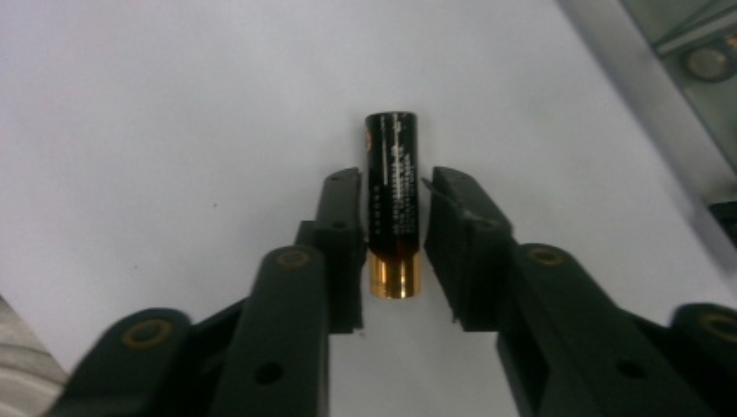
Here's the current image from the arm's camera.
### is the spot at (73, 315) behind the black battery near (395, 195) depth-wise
yep

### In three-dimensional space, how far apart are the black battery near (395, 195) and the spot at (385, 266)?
2.0 cm

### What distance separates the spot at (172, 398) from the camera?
5.3 cm

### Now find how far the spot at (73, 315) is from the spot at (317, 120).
9.4 cm

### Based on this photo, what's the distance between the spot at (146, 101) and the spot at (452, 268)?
9.5 cm

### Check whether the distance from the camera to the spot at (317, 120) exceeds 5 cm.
yep

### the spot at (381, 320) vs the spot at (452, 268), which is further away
the spot at (381, 320)

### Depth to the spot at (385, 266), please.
9.6 cm

